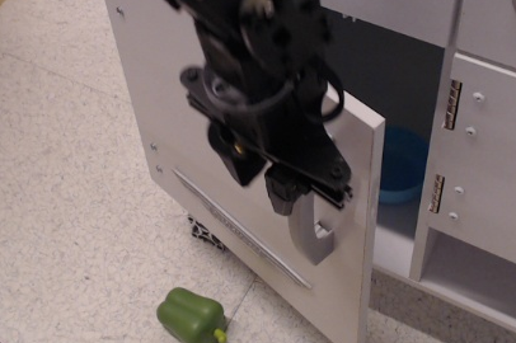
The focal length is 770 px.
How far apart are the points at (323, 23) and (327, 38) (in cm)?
1.2
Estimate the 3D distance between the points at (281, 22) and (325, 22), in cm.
3.3
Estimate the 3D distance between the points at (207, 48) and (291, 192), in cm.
9.7
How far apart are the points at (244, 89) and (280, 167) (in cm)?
7.0
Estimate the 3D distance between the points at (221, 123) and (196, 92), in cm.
2.1
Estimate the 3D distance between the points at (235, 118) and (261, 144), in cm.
1.7
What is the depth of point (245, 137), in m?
0.360
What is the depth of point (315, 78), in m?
0.355
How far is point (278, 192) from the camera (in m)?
0.377
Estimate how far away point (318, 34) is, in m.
0.309
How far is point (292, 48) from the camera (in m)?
0.299
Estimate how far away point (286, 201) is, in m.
0.380
